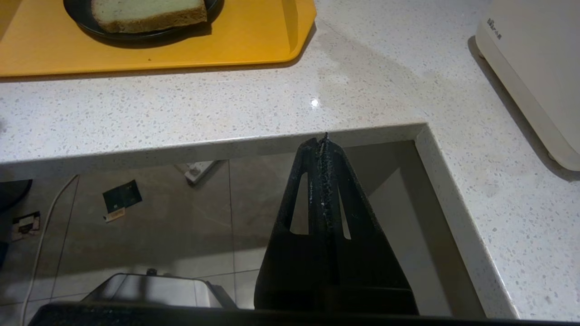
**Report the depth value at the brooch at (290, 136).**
No brooch in this image.

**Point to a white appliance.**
(535, 67)

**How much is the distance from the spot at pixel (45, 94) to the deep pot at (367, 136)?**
No deep pot in this image.

